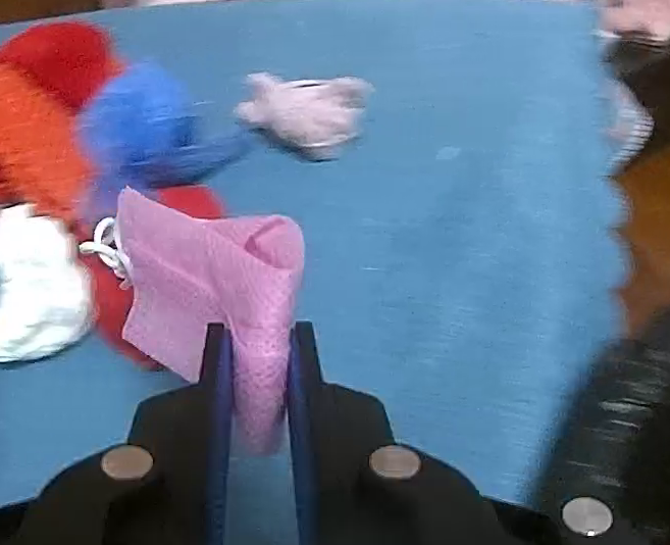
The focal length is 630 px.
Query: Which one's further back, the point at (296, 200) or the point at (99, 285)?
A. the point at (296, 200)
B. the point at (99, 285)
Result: A.
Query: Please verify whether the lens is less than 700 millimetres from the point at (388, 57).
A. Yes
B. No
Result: A.
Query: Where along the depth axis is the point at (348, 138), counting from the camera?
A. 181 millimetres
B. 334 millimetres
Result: B.
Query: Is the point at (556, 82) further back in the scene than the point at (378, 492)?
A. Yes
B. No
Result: A.
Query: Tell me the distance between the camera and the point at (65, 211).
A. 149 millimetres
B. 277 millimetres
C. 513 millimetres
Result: B.
